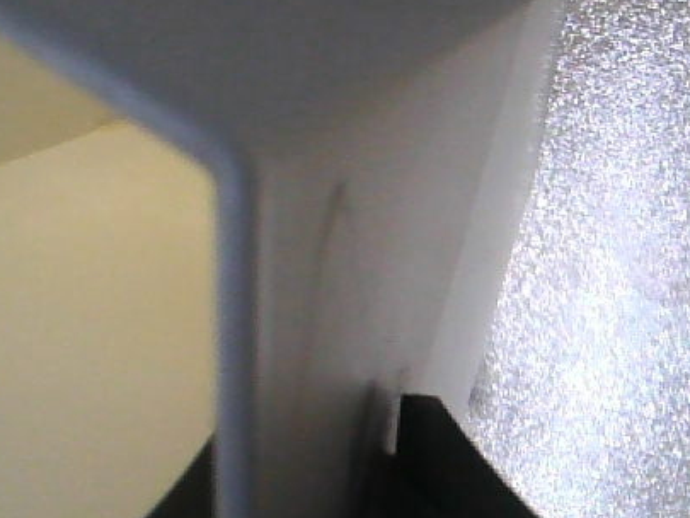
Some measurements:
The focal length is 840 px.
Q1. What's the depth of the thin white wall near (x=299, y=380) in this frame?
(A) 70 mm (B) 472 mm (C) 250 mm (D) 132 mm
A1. A

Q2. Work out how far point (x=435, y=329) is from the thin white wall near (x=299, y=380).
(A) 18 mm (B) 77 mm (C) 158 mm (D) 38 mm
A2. B

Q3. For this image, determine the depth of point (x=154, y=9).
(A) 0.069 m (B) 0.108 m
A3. A

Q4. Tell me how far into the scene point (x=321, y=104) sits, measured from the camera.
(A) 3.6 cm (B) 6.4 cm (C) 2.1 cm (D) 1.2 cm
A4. B

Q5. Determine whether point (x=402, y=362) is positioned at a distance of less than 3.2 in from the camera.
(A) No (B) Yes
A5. A

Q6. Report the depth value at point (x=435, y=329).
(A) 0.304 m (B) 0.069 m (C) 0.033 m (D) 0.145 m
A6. D

